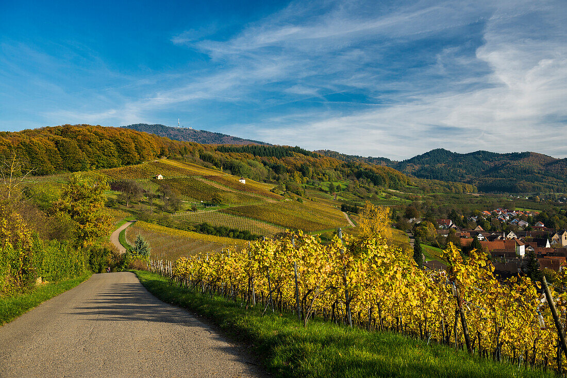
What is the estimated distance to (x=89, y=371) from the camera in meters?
5.42

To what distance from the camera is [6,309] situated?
32.0ft

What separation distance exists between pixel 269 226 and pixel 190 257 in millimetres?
46063

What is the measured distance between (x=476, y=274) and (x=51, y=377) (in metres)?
8.21

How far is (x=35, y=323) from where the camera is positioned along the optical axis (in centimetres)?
916

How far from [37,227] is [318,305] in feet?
59.7

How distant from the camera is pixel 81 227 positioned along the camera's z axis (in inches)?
1062

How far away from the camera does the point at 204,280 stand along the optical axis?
1469 cm

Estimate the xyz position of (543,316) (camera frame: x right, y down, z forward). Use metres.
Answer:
(6.66, 3.28, 7.85)

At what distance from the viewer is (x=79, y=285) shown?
20625mm

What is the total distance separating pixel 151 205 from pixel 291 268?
2727 inches

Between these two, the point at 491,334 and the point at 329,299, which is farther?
the point at 329,299

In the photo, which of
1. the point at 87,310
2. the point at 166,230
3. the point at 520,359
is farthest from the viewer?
the point at 166,230

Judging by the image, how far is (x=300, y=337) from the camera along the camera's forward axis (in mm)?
6094

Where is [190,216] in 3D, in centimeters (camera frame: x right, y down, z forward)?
(-2013, 586, 6631)

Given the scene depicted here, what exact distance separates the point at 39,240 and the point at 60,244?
13.8ft

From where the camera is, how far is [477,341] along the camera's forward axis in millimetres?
9492

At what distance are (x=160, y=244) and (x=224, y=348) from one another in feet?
141

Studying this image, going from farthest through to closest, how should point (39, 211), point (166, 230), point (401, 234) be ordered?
point (401, 234) > point (166, 230) > point (39, 211)

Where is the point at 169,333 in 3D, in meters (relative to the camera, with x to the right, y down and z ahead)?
(-2.85, 3.63, 7.69)

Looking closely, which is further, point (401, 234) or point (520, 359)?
point (401, 234)

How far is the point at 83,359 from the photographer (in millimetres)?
6051
